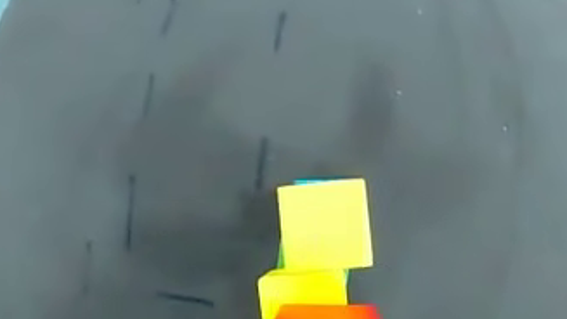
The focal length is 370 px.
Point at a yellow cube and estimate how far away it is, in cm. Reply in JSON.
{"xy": [325, 215], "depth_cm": 12.4}
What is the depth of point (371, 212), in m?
0.213
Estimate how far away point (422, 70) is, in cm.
21.9
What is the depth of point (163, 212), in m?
0.211
